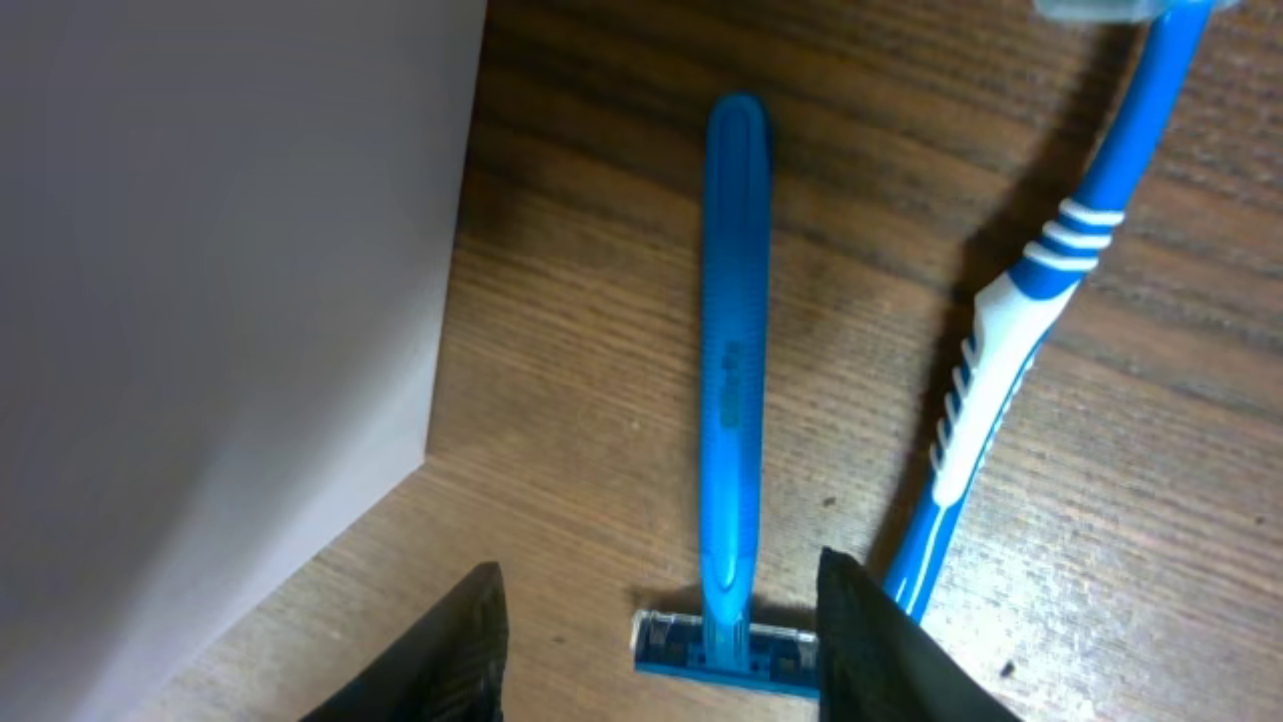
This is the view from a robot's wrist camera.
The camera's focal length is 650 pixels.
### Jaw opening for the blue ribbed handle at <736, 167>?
0.4 inches.

